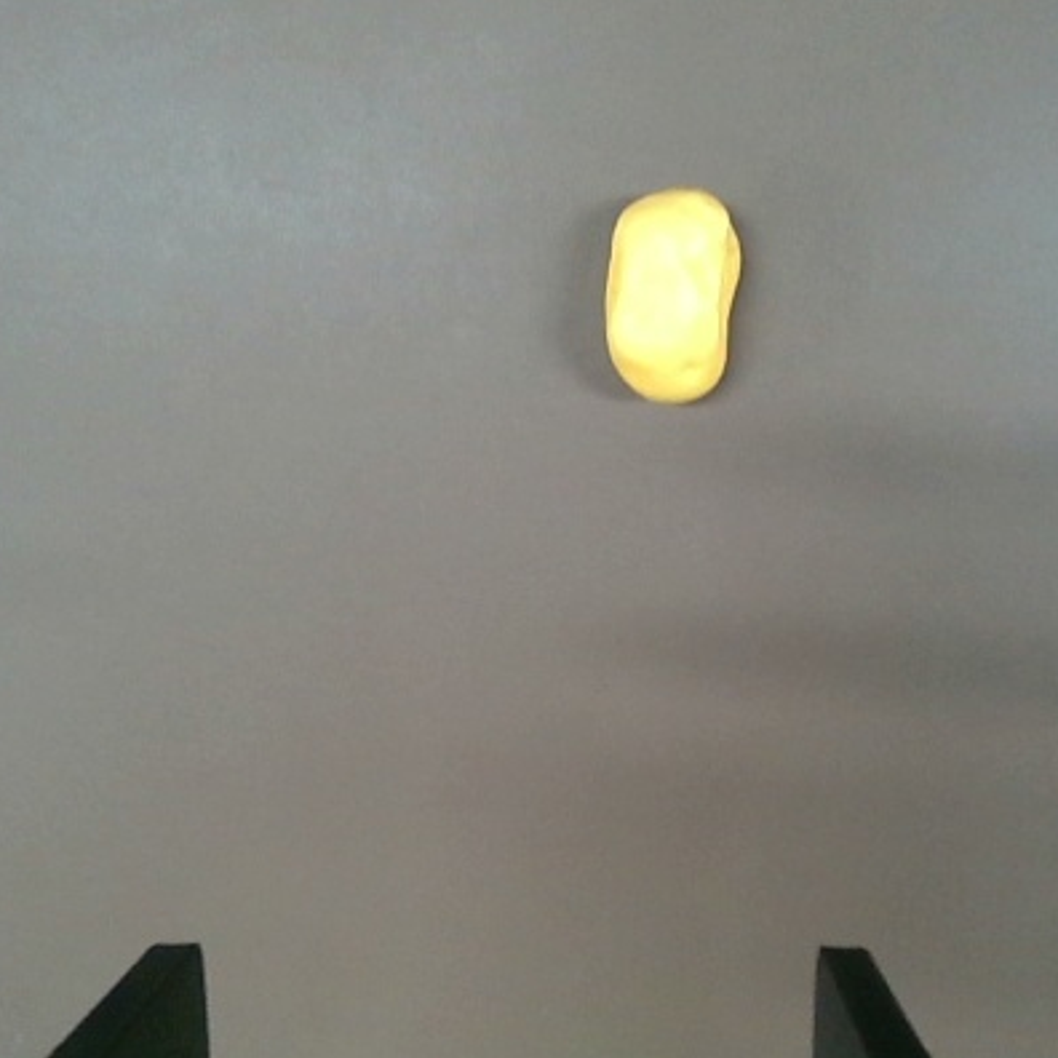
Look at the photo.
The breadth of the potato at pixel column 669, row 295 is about 0.055 m.
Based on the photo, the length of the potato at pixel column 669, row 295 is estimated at 0.092 m.
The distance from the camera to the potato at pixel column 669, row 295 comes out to 0.439 m.
